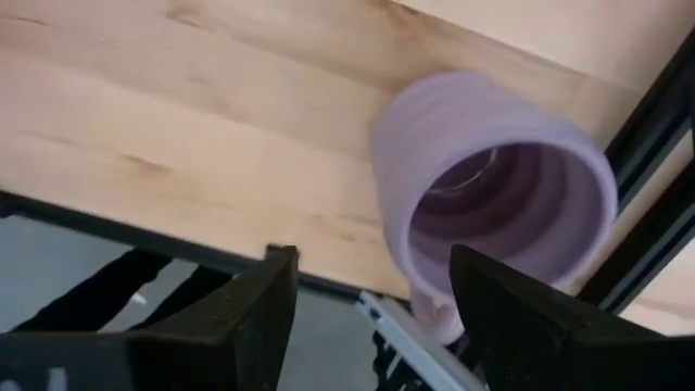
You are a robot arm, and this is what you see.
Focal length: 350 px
Point 594,25 — depth?
(a) 7.4 in (b) 13.2 in
=> a
Let me know the depth of point 316,197.
(a) 5.7 in (b) 15.5 in (c) 9.4 in
=> c
Camera-to-point 47,24 range?
(a) 4.2 in (b) 14.0 in (c) 25.6 in (d) 7.6 in
=> d
Depth-wise, how much farther is point 291,135 than point 474,144?
(a) 2.1 in (b) 1.0 in (c) 4.1 in (d) 0.5 in
=> c
In the actual world, point 147,228 is how far from point 384,29?
(a) 17.7 in (b) 8.3 in
=> b
